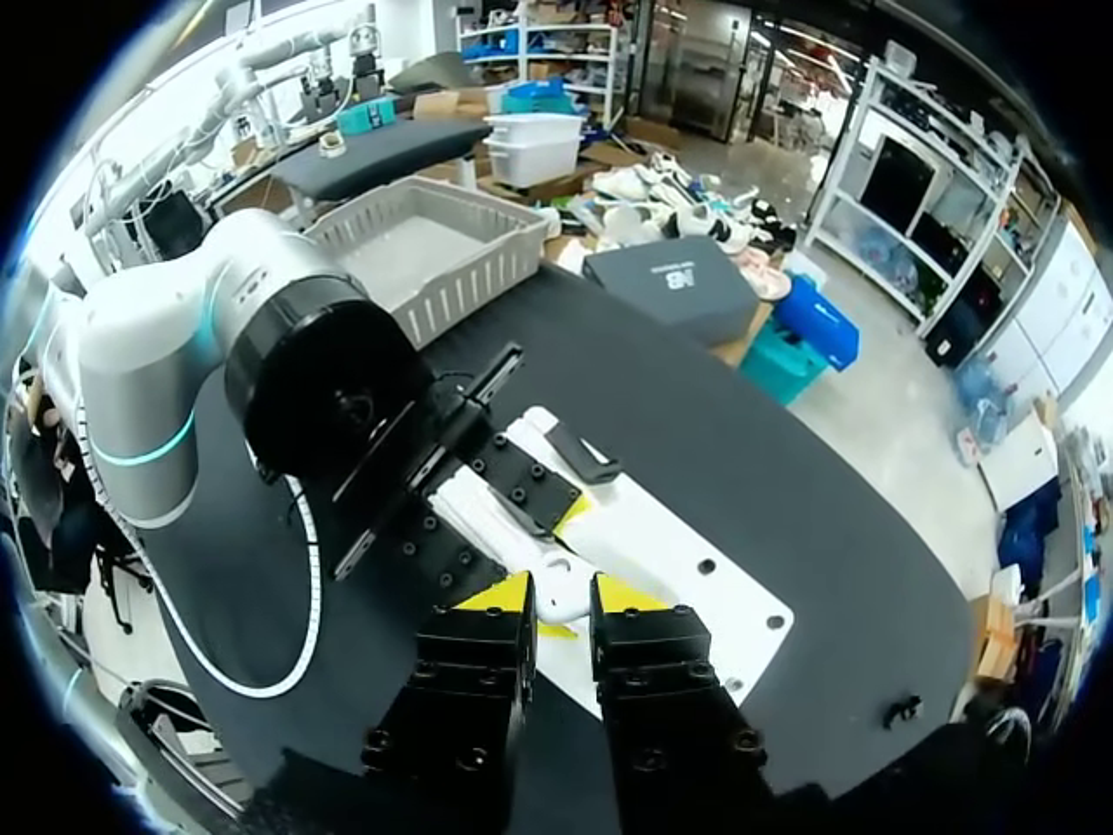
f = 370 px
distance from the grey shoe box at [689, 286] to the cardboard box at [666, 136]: 237.1 cm
